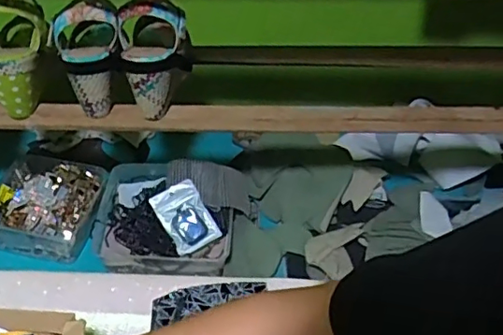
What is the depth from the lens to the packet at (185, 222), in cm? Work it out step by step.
Opposite edges: (168, 187), (202, 247)
Actual span parallel to the image plane ≈ 10.0 cm
Span in the image = √((202 − 168)² + (247 − 187)²) = 69 px
Focal length ≈ 570 px
Depth = focal length × actual span / span in the image = 570 × 10.0 / 69 = 82.6 cm
